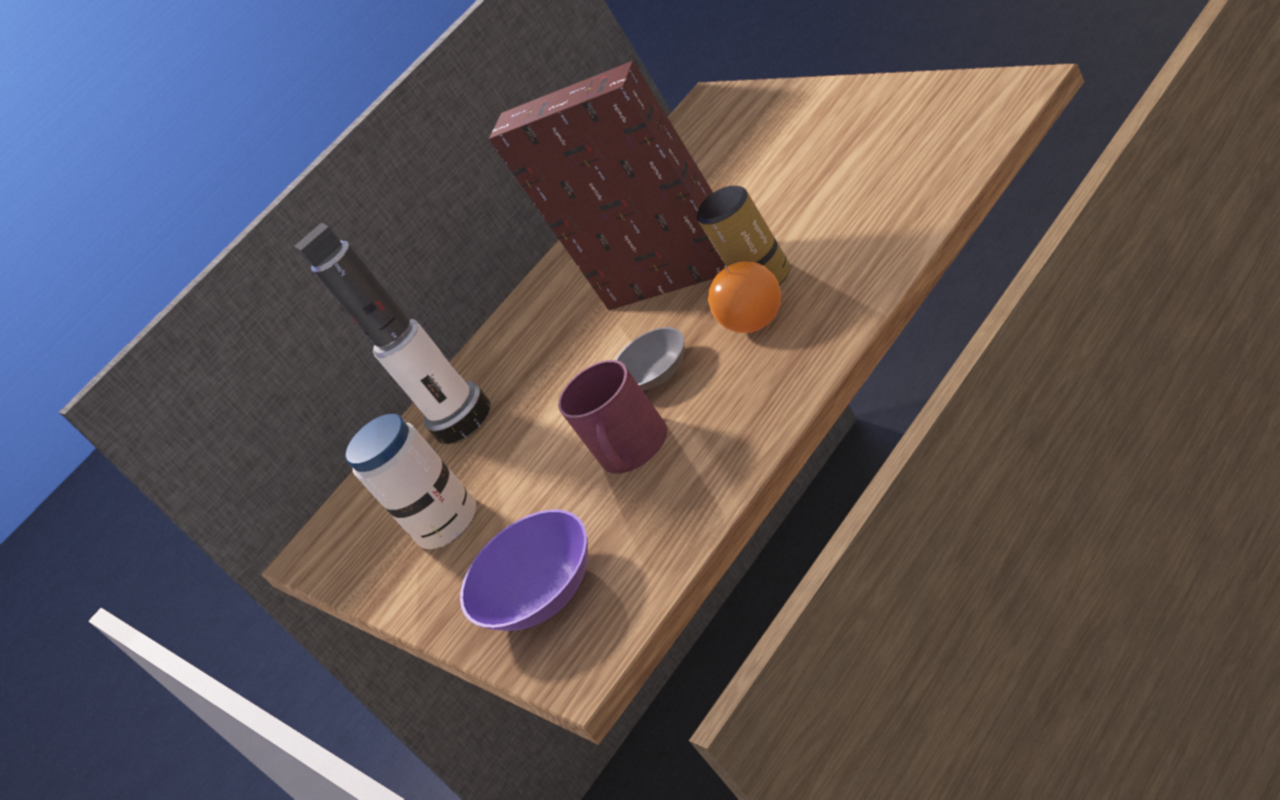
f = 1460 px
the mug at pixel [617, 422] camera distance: 1.57 m
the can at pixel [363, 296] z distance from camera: 1.72 m
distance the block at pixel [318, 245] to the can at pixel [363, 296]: 0.08 m
